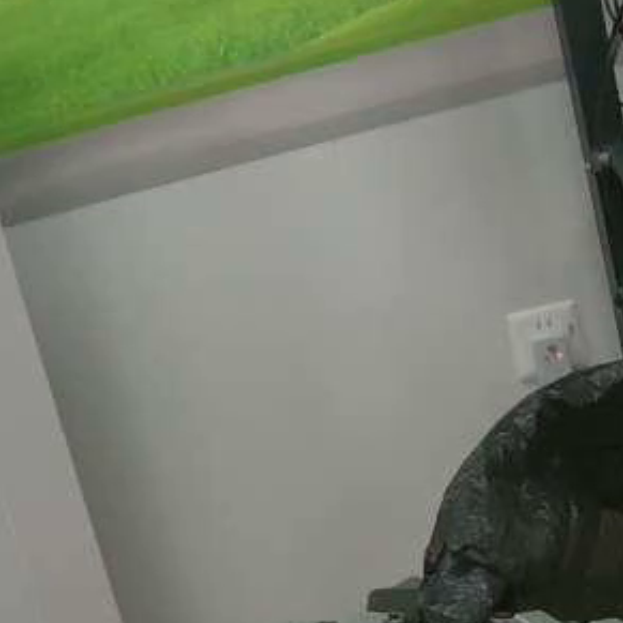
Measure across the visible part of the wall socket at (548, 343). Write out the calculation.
Actual span ~ 8.4 cm
Edge pixels: (513, 350), (580, 338)
Apparent span = sqrt((580 - 513)**2 + (350 - 338)**2) = 68 px
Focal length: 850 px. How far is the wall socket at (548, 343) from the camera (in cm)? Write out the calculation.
Distance from the camera = focal length * actual span / apparent span = 850 * 8.4 / 68 = 105.0 cm
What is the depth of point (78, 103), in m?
1.025
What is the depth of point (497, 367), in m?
1.064
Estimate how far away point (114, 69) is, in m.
1.017
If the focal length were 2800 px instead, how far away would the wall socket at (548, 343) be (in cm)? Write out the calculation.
Distance from the camera = focal length * actual span / apparent span = 2800 * 8.4 / 68 = 345.9 cm
